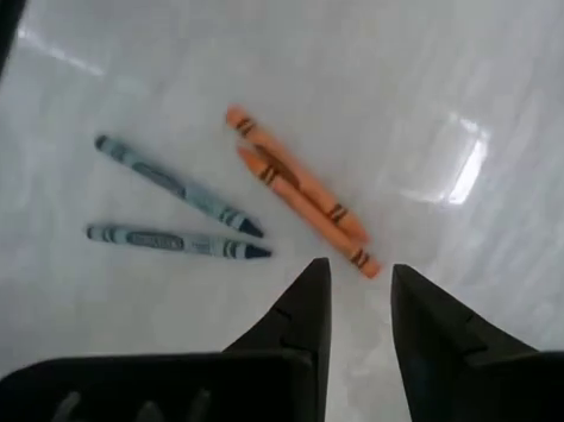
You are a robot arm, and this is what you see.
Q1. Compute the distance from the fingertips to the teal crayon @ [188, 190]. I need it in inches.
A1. Around 4.5 inches.

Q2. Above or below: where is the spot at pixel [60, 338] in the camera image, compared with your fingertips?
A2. Below.

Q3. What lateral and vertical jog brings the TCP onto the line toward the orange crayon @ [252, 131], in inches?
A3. Left: 1.8 inches, then up: 1.1 inches.

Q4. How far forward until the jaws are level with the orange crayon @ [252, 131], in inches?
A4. Around 3.6 inches.

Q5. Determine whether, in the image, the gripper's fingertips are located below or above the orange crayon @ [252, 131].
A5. Below.

